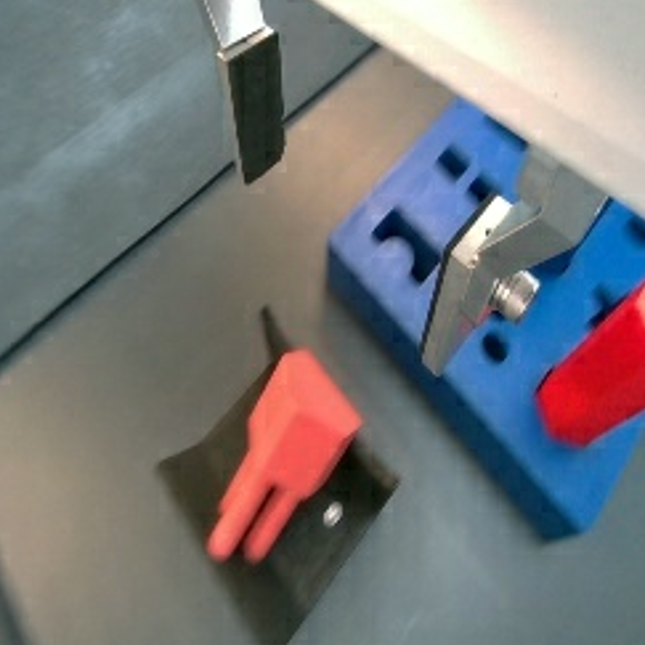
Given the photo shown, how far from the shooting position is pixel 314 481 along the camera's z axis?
0.798 ft

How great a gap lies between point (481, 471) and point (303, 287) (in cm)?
18.2

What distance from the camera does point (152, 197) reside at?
376 millimetres

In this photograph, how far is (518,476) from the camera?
0.28 meters

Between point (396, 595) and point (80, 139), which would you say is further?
point (80, 139)

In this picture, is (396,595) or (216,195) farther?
(216,195)

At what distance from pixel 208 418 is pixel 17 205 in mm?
202

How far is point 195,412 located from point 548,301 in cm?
27.7

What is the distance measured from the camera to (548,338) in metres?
0.30

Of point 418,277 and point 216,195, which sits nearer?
point 418,277

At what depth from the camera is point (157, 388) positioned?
335 mm

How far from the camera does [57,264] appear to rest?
1.140 ft

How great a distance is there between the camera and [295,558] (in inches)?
11.27

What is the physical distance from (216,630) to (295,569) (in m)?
0.06

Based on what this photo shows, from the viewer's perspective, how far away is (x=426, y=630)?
0.28 metres

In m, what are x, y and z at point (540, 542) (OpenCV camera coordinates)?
(0.157, 0.119, 0.296)

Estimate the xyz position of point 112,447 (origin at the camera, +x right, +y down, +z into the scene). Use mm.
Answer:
(-162, 72, 318)

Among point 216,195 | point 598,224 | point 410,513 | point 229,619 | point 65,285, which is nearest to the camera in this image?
point 229,619

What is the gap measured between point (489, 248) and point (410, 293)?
207 mm

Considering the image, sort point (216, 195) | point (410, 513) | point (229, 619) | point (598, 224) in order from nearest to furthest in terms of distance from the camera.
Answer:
point (229, 619) → point (410, 513) → point (598, 224) → point (216, 195)

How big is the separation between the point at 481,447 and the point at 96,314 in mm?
324

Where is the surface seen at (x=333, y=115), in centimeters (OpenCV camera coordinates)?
(1.1, -16.4, 43.6)

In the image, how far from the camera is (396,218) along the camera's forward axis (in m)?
0.34
